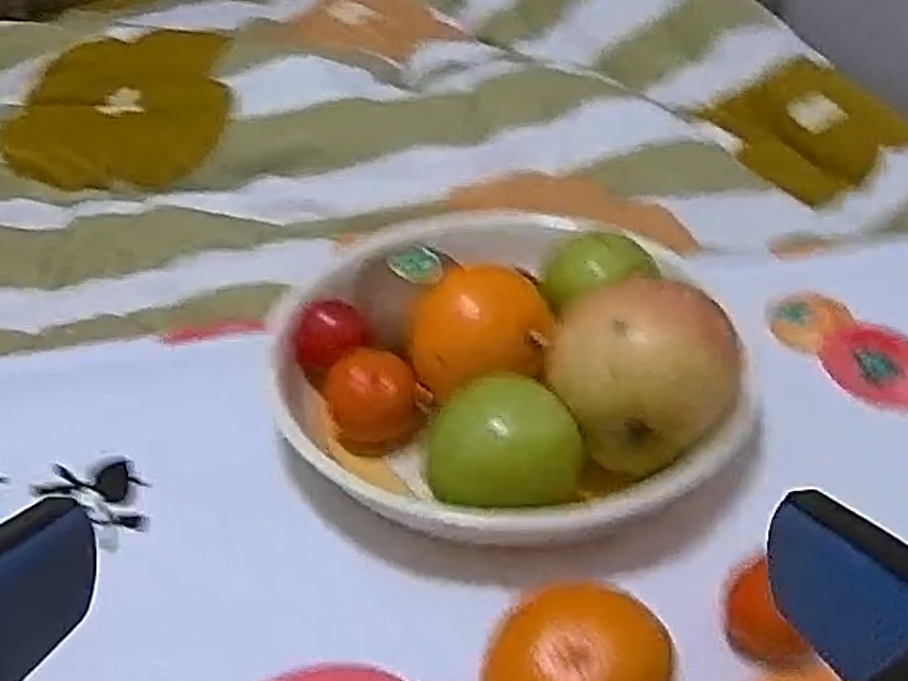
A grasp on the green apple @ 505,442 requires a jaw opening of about 0.053 m.
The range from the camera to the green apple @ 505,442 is 0.358 m.
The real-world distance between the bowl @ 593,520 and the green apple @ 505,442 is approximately 0.040 m.
